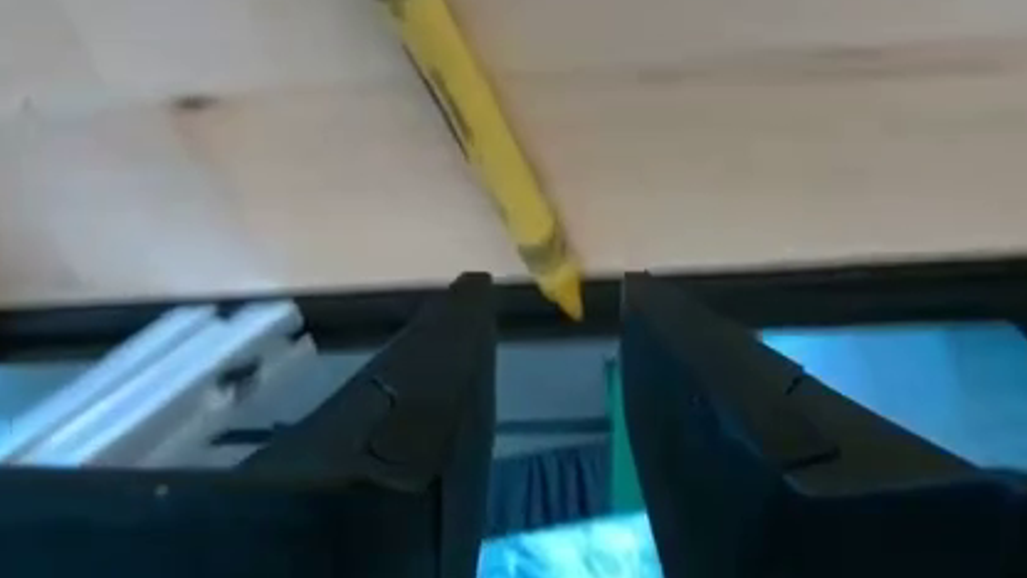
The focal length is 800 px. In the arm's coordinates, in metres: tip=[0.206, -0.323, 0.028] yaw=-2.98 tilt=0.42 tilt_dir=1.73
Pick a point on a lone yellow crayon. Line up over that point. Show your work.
Lone yellow crayon: pixel (448, 95)
Spot straight below the gripper: (552, 148)
Gap right in the picture ≈ -0.017 m
Gap up in the picture ≈ 0.014 m
Picture right, in the arm's axes = (cos(yaw), sin(yaw)) = (cos(-2.98), sin(-2.98)) = (-0.987, -0.161)
Picture up, in the arm's axes = (-sin(yaw), cos(yaw)) = (0.161, -0.987)
Move = gap right × picture right + gap up × picture up = -0.017 × (-0.987, -0.161) + 0.014 × (0.161, -0.987) = (0.019, -0.011) m
Target = tip + move = (0.206, -0.323) + (0.019, -0.011) = (0.225, -0.334) m
Length of the move = √(0.019² + (-0.011)²) = 0.022 m
Lined up to begin with (within 0.02 m)? 0.022 ≥ 0.02, so no
